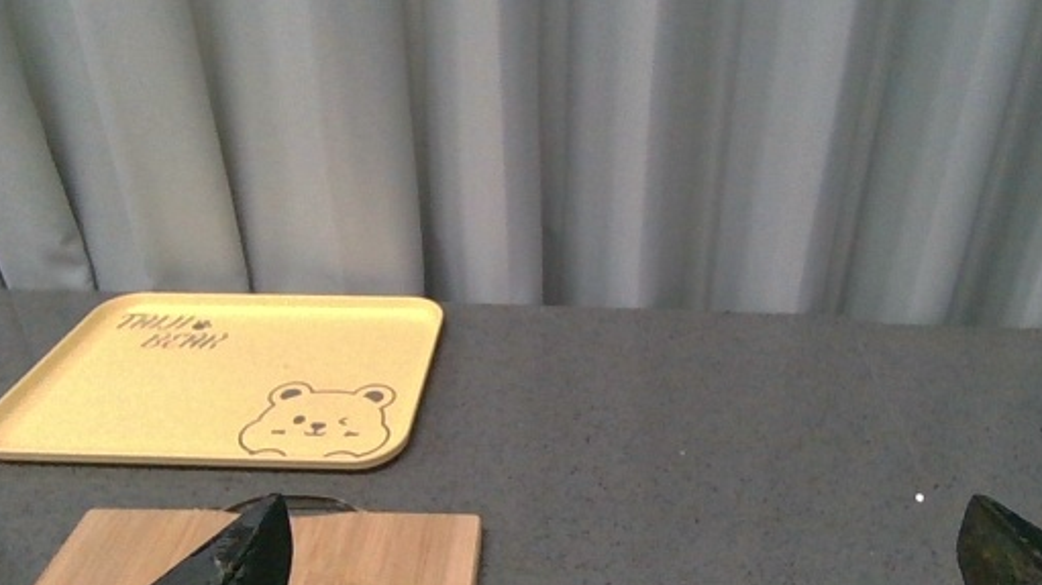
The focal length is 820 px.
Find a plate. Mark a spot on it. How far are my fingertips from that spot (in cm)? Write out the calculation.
Where the fingertips would meet: at (604, 516), depth ≈ 10.0 cm
Plate: at (188, 380), depth ≈ 63.1 cm
Forward = object depth - fingertip depth = 63.1 - 10.0 = 53.1 cm
Right of the fingertips ≈ -28.3 cm
Down from the fingertips ≈ 1.4 cm
Total distance = √(forward² + right² + down²) = √(53.1² + (-28.3)² + 1.4²) = 60.2 cm
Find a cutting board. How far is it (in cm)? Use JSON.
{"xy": [384, 583], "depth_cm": 43.5}
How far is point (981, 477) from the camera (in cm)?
52.7
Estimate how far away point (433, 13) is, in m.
0.632
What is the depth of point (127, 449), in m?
0.556
